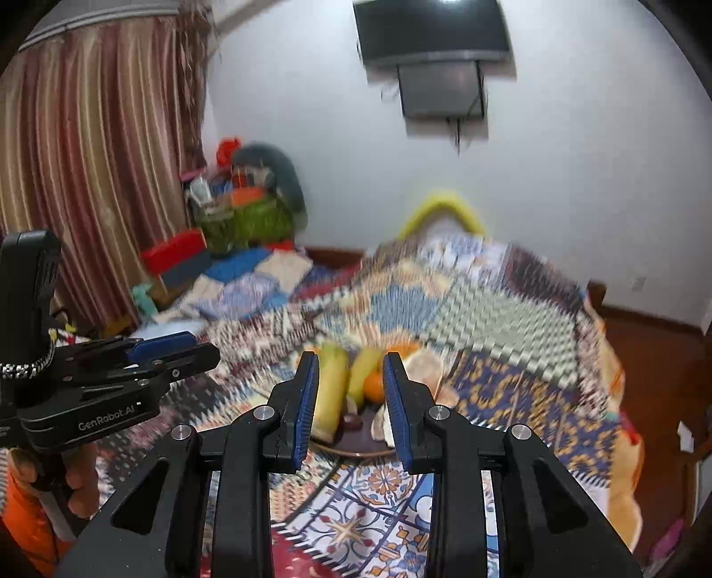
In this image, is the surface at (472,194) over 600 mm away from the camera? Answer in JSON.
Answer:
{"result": true}
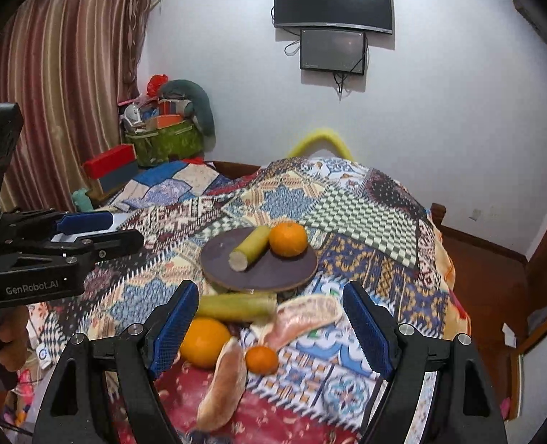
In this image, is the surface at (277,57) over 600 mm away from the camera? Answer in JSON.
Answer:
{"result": true}
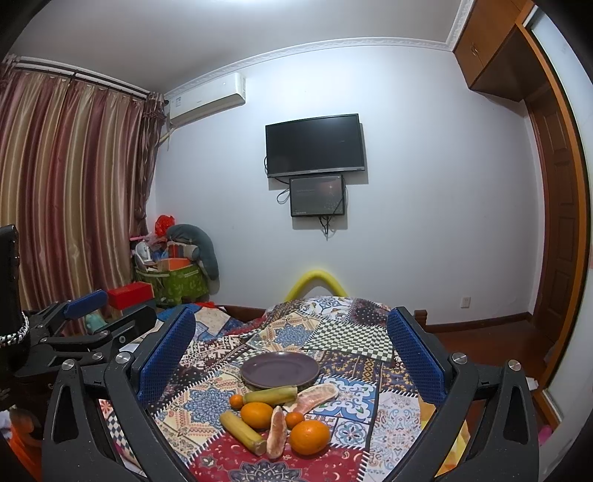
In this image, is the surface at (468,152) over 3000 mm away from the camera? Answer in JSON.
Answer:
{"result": false}
